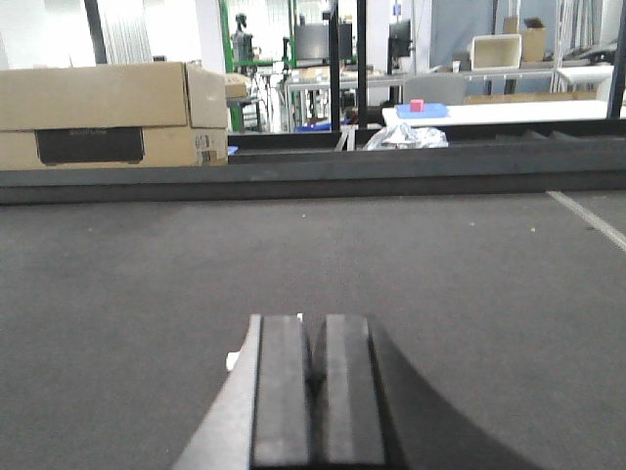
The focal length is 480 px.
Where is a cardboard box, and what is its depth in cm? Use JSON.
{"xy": [144, 115], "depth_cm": 102.8}
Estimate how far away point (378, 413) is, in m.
0.083
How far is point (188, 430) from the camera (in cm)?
41.9
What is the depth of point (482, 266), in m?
0.670
